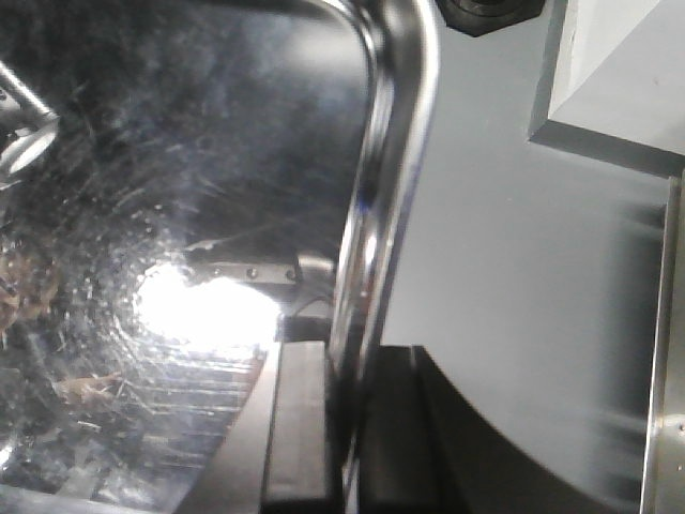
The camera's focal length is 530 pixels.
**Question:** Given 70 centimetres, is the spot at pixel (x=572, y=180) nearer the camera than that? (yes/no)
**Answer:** No

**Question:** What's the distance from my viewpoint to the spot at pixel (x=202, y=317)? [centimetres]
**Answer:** 18.1 centimetres

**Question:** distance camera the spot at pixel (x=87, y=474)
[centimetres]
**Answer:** 17.6 centimetres

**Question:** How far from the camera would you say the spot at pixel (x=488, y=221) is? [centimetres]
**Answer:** 113.3 centimetres

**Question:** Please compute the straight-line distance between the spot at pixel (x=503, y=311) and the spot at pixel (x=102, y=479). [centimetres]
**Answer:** 102.5 centimetres

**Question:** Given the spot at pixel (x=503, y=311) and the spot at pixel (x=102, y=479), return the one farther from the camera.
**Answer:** The spot at pixel (x=503, y=311)

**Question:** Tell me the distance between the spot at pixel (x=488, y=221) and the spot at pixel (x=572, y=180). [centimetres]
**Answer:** 18.4 centimetres

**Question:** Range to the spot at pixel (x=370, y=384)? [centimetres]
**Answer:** 10.0 centimetres

